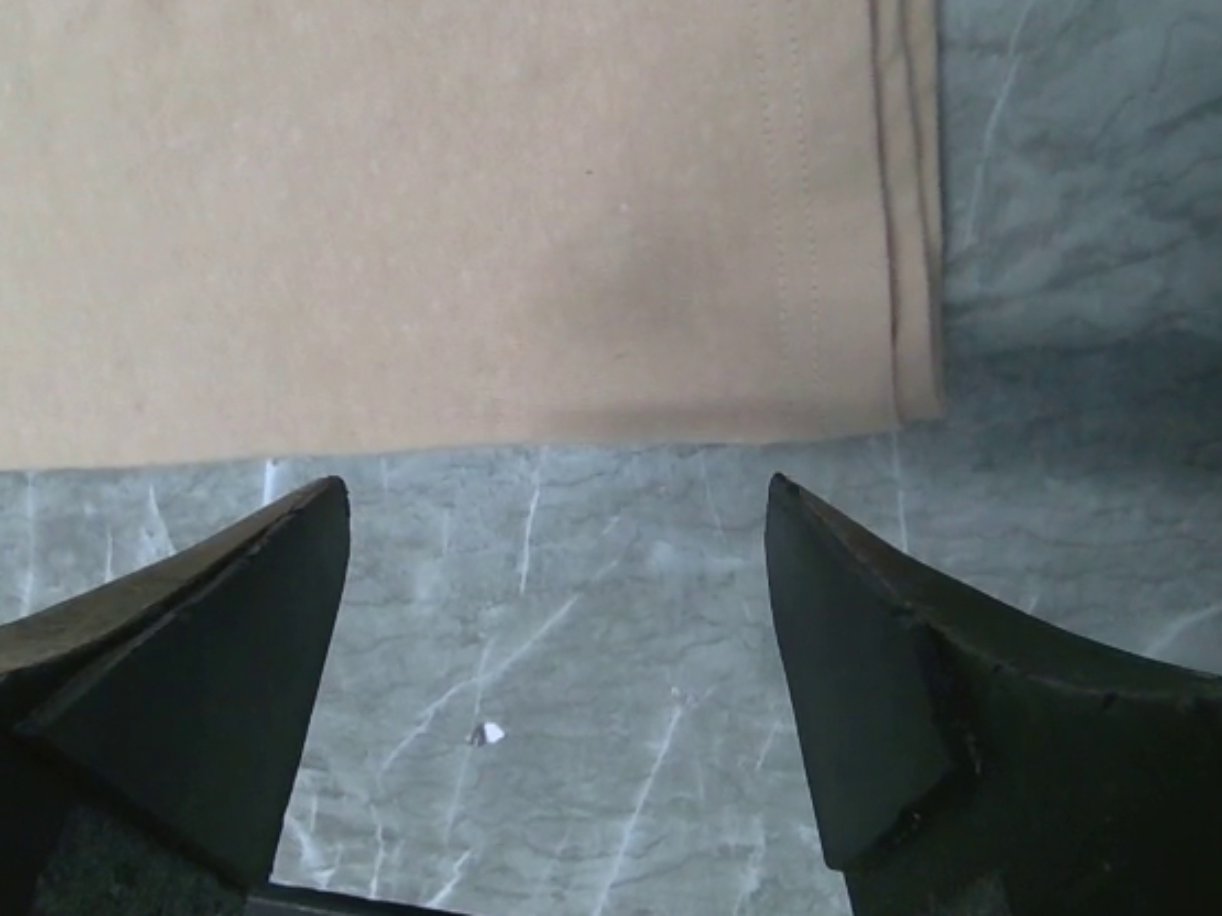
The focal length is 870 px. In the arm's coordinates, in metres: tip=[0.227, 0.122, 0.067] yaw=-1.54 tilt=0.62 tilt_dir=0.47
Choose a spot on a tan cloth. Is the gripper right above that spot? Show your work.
Tan cloth: at (318, 161)
Going straight down, the gripper lands at: (635, 399)
Error right in the picture ≈ -0.077 m
Error up in the picture ≈ 0.052 m
Picture right, in the arm's axes = (cos(yaw), sin(yaw)) = (cos(-1.54), sin(-1.54)) = (0.031, -1.000)
Picture up, in the arm's axes = (-sin(yaw), cos(yaw)) = (1.000, 0.031)
Move = error right · picture right + error up · picture up = -0.077 · (0.031, -1.000) + 0.052 · (1.000, 0.031) = (0.050, 0.079) m
New position = tip + move = (0.227, 0.122) + (0.050, 0.079) = (0.277, 0.201) m
Distance to move = √(0.050² + 0.079²) = 0.093 m
Lined up (within 0.02 m)? 0.093 ≥ 0.02, so no
